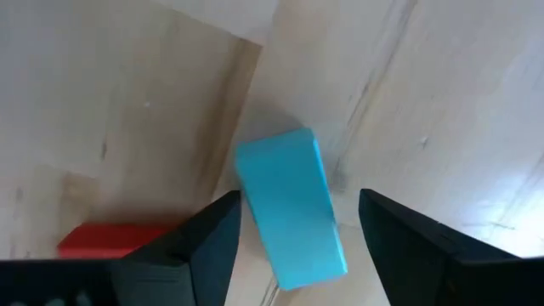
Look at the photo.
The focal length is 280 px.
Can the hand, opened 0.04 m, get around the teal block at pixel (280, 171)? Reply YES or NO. YES
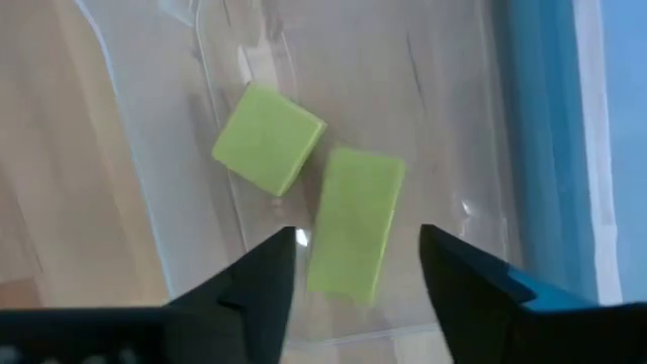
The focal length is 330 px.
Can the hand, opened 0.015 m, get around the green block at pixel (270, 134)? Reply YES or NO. NO
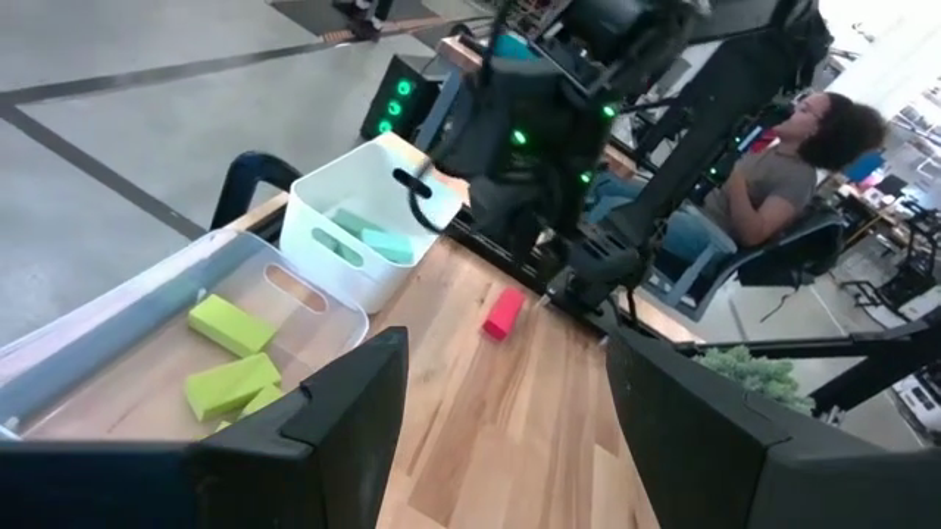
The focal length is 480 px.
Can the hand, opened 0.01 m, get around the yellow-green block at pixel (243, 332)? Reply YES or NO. NO
